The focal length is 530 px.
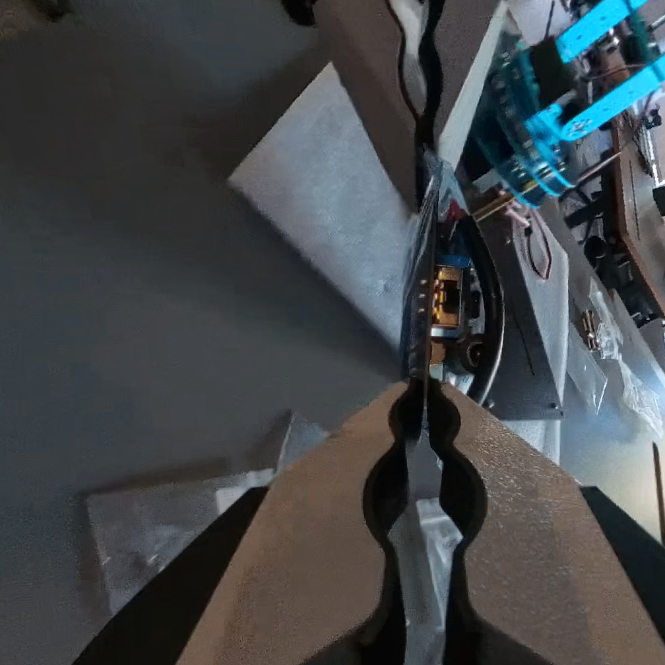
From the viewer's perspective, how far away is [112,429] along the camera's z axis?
17.3 centimetres

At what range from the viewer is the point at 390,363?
278mm

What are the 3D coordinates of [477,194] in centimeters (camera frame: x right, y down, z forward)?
(11.6, -10.2, 42.1)

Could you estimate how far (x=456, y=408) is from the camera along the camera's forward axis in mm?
113

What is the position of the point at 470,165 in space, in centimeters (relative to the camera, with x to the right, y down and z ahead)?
(10.3, -11.4, 39.5)

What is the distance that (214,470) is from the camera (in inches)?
7.40

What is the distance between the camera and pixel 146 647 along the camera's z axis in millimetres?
68

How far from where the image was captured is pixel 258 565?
78 mm

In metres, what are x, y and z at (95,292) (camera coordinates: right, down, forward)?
(-0.072, -0.009, 0.192)

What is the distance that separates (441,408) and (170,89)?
19.8 cm

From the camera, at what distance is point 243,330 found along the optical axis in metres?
0.22

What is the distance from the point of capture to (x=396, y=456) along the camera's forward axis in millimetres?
102

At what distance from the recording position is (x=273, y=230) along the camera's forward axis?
0.26 metres
